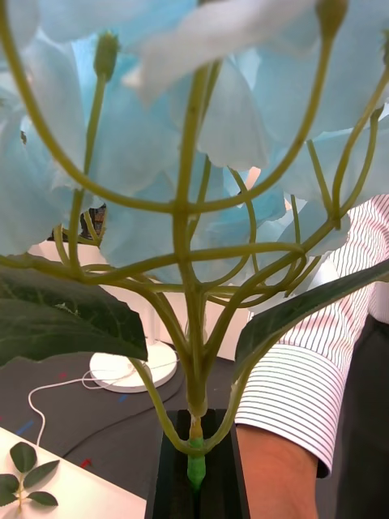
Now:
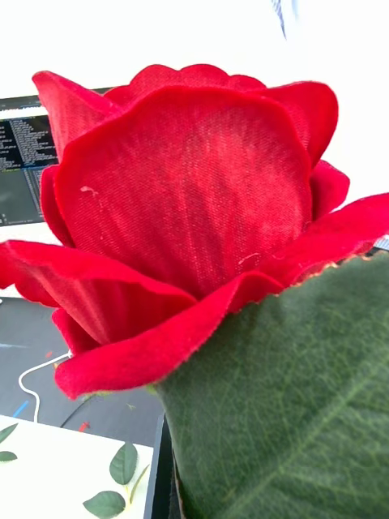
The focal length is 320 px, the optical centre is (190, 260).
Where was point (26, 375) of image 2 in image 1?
[36, 392]
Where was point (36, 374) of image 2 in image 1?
[47, 393]
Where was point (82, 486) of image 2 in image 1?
out of view
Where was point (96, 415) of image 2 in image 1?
[101, 452]
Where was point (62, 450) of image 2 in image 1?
[105, 506]
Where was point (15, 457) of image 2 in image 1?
[55, 503]
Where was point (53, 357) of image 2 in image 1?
[66, 378]
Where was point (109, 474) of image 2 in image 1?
out of view
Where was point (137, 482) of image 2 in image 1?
out of view
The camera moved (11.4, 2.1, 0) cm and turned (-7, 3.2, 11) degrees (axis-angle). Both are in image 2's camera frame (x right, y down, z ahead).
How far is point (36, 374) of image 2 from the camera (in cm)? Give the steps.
Match in image 1: (47, 393)
Lens distortion: small
With the camera's turn undone = (47, 393) rotated by (7, -3.2, -11) degrees = (56, 377)
Disparity in x = 56 - 36 = 20 px
Pixels from centre = 56 - 190 = -134 px
Depth = (focal length · move right - pixels from centre · move ahead) / disparity = (320 · 11.4 - (-134) · 0) / 20 = (3648 - 0) / 20 = 3648 / 20 = 182.4 cm
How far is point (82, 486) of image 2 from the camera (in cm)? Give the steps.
Match in image 1: out of view, so can't triangulate
Estimated depth ≈ 43.3 cm
